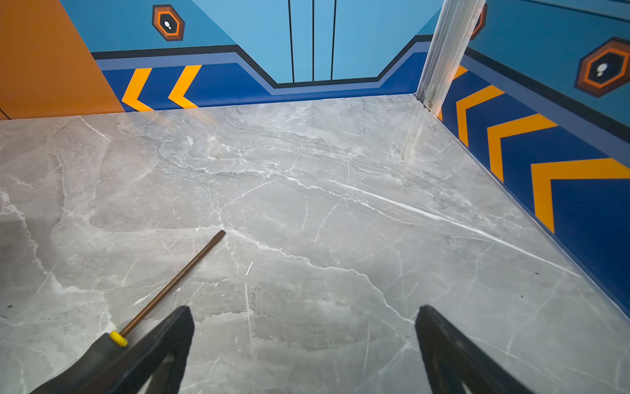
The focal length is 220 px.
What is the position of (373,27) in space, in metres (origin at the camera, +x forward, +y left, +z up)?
(0.376, -0.110, 0.260)

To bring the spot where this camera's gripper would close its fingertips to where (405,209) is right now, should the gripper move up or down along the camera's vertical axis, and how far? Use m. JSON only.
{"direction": "up", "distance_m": 0.032}

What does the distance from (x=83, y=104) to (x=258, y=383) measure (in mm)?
521

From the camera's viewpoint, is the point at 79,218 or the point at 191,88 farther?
the point at 191,88

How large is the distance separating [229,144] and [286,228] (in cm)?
16.2

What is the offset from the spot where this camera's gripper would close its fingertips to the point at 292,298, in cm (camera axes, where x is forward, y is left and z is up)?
(8.1, 1.2, -2.9)

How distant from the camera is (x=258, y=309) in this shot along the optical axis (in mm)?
170

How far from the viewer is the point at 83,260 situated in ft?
0.652

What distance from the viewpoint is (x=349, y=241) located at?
20.8 cm

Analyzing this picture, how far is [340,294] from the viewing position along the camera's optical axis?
177 millimetres

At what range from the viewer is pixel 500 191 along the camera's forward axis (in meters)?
0.248

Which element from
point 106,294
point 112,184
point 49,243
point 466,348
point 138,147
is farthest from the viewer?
point 138,147

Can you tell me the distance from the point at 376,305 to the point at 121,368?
0.512 feet

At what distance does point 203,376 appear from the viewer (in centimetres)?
14.4

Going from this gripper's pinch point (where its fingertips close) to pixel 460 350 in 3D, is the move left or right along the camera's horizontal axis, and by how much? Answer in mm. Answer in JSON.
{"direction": "right", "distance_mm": 50}

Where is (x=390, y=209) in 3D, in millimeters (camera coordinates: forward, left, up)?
(233, -86, -18)

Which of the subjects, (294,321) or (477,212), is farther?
(477,212)

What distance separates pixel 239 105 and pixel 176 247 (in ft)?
0.864

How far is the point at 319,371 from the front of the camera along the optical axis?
0.145m

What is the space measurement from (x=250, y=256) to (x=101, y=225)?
16.2cm

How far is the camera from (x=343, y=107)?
1.244 ft

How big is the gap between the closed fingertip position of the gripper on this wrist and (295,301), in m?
0.085

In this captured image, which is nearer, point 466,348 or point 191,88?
point 466,348

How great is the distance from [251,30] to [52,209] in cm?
34.2

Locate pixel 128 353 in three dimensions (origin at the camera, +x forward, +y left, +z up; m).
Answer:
(0.066, 0.054, -0.046)

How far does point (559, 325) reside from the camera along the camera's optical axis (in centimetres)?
16.0

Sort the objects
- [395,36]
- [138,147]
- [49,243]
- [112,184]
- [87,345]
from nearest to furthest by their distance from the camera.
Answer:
1. [87,345]
2. [49,243]
3. [112,184]
4. [138,147]
5. [395,36]
